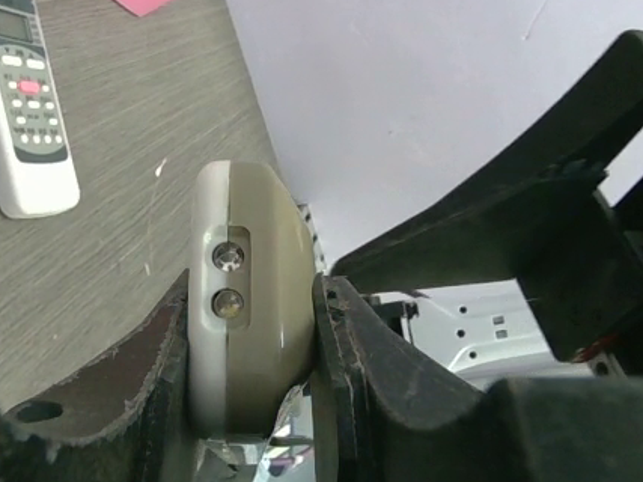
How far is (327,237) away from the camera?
84.8 cm

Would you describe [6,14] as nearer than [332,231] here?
Yes

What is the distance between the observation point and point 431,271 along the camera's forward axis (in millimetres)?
228

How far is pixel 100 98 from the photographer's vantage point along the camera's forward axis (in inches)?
17.10

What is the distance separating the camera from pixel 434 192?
0.800 meters

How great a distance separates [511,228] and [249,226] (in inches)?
5.15

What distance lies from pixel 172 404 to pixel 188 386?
0.021 metres

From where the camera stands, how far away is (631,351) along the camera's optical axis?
20.6 centimetres

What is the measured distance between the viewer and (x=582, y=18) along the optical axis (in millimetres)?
707

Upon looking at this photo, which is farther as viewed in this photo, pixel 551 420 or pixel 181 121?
pixel 181 121

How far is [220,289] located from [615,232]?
0.485 feet

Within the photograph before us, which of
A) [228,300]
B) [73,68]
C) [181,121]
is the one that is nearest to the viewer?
[228,300]

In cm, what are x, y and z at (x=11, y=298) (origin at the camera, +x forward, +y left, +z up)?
(32.1, 15.7, -2.9)

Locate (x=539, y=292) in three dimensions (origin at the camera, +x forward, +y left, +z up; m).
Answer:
(0.237, -0.077, -0.018)

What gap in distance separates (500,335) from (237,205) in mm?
420

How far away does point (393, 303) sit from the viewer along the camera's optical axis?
0.507 meters

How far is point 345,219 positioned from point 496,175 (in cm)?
62.8

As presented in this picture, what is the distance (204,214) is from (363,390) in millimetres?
44

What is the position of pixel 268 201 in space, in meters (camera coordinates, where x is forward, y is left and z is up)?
(0.114, 0.009, 0.007)

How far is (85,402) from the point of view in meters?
0.076

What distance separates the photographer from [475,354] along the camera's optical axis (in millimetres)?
499

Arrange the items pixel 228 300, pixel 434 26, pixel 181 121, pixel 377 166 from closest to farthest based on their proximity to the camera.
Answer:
1. pixel 228 300
2. pixel 181 121
3. pixel 434 26
4. pixel 377 166

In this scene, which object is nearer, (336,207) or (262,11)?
(262,11)
